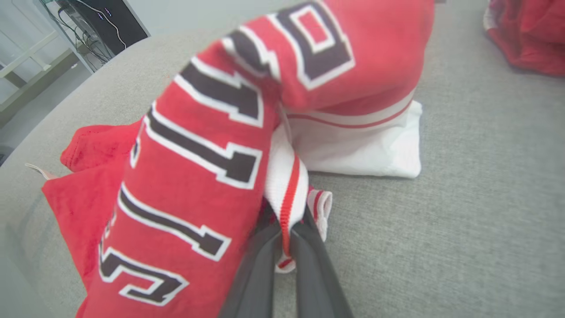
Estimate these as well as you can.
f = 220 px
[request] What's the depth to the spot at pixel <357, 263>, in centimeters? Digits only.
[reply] 11.1
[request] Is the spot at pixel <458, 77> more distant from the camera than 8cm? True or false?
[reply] True.
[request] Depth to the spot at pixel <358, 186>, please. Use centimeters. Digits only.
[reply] 13.2
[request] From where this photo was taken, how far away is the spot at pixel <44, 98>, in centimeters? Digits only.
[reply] 163.7
